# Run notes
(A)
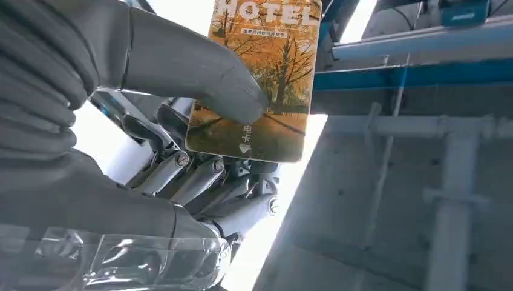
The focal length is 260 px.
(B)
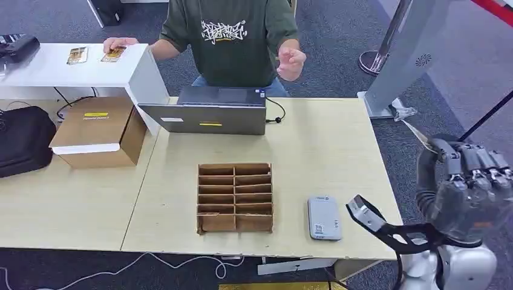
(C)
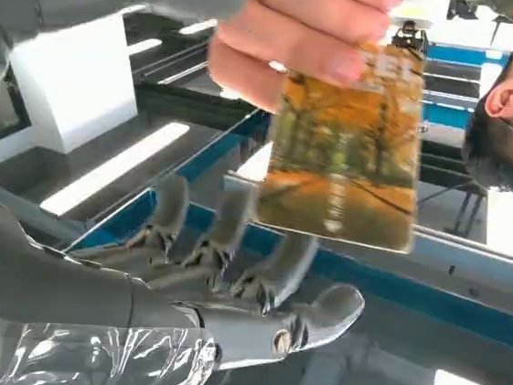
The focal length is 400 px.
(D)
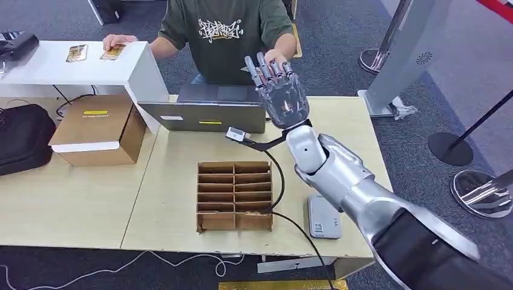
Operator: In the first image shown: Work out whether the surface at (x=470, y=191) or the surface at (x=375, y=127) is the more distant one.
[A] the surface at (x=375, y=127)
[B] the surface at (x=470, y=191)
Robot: A
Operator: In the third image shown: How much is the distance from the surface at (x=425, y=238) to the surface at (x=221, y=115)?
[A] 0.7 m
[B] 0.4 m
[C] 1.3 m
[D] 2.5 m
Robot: D
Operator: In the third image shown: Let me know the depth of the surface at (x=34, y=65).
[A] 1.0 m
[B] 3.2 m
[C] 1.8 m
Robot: B
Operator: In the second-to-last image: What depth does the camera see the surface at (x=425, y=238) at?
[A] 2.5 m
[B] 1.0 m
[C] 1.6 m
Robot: A
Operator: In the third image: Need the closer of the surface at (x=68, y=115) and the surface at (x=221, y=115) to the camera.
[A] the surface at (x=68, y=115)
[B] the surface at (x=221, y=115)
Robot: A
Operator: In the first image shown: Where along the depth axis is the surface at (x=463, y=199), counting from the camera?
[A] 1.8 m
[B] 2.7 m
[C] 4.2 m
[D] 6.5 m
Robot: A
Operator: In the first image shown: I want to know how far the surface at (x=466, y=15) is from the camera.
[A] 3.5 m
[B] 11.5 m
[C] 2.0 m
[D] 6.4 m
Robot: C
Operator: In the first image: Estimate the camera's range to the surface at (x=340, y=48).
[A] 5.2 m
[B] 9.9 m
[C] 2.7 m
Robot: C
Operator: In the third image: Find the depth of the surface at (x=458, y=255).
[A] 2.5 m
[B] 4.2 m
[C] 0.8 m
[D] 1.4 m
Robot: A
